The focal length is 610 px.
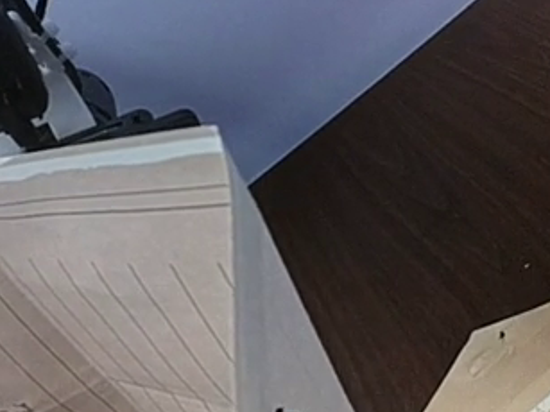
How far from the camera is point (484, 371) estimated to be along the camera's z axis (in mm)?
410

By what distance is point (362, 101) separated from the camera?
0.75 metres

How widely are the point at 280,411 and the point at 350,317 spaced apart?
18.09 inches

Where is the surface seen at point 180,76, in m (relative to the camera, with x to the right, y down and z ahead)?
(-0.118, -0.159, 0.733)

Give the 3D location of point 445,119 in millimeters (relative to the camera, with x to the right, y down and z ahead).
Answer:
(184, -91, 636)

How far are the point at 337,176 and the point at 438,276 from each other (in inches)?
8.20

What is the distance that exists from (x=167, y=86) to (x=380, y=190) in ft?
0.98

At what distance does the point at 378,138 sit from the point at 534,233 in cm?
24.9

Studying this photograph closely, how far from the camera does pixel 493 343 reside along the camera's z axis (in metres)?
0.41

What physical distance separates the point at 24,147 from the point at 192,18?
0.50 meters

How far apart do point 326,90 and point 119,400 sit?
0.66 metres

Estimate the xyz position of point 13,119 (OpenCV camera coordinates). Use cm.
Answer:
(-9.6, -3.0, 20.8)

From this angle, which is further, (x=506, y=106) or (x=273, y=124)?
(x=273, y=124)

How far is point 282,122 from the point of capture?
0.81 m

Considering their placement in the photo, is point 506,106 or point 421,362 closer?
point 421,362

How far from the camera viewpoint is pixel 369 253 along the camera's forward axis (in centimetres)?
58.2

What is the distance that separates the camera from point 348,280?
1.888ft

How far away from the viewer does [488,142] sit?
574 millimetres

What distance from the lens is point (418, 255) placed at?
54.3 cm

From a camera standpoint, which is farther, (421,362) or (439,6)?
(439,6)

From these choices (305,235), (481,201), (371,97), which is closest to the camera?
(481,201)

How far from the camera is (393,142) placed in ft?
2.18

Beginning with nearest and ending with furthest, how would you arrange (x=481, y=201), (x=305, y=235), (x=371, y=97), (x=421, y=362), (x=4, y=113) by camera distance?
(x=4, y=113) < (x=421, y=362) < (x=481, y=201) < (x=305, y=235) < (x=371, y=97)
